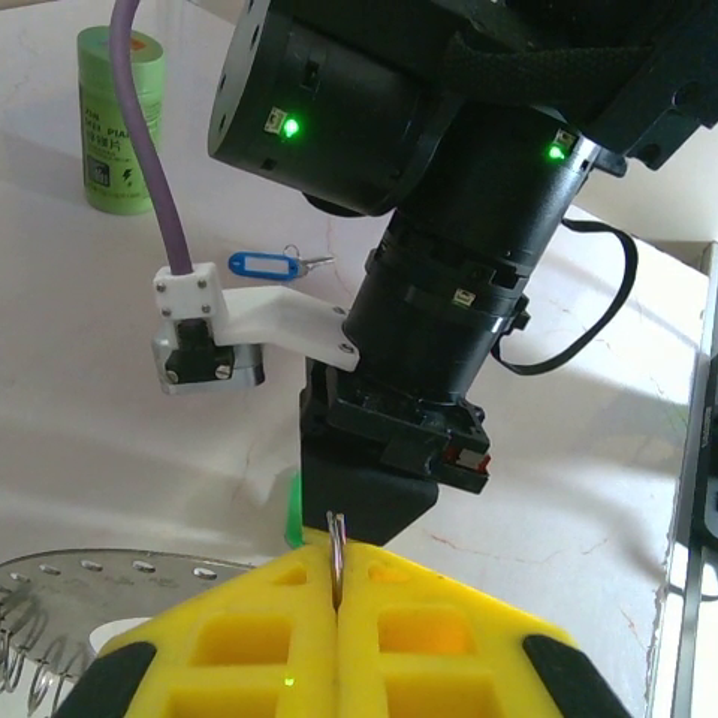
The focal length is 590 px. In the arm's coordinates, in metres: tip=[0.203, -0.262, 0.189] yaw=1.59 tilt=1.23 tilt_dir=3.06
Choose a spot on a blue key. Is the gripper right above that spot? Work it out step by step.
Blue key: at (264, 267)
Spot straight below the gripper: below the image
Error right in the image ≈ -0.007 m
Error up in the image ≈ 0.288 m
Image right, in the arm's axes = (cos(yaw), sin(yaw)) = (cos(1.59), sin(1.59)) = (-0.019, 1.000)
Image up, in the arm's axes = (-sin(yaw), cos(yaw)) = (-1.000, -0.019)
Move = error right · image right + error up · image up = -0.007 · (-0.019, 1.000) + 0.288 · (-1.000, -0.019) = (-0.288, -0.012) m
Target = tip + move = (0.203, -0.262) + (-0.288, -0.012) = (-0.085, -0.274) m
Length of the move = √((-0.288)² + (-0.012)²) = 0.288 m
Lined up (within 0.02 m)? 0.288 ≥ 0.02, so no
